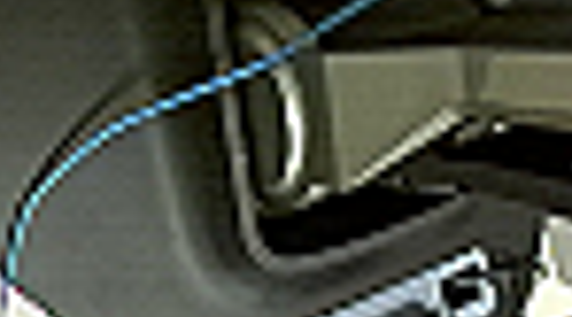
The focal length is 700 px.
depth of the spot at pixel [297, 42]
Report lengths in centimetres.
Its depth is about 37.2 centimetres.
For this image, determine the depth of the spot at pixel [258, 173]. Report lengths in centimetres.
Looks like 41.9 centimetres.
Along the viewing direction, how far away is the spot at pixel [467, 305]? Report lengths in centimetres.
The camera is 57.8 centimetres from the spot at pixel [467, 305].
Let me know the depth of the spot at pixel [529, 274]. Report lengths in centimetres.
I'd say 61.6 centimetres.
How far off is the spot at pixel [173, 228] from whoever took this picture? Report lengths in centimetres.
It's roughly 43.5 centimetres from the lens.
Is it more than 80 centimetres from the camera to the spot at pixel [313, 50]?
No.
What's the distance from my viewpoint to the spot at pixel [81, 127]? Report lengths in centimetres.
40.6 centimetres or so.
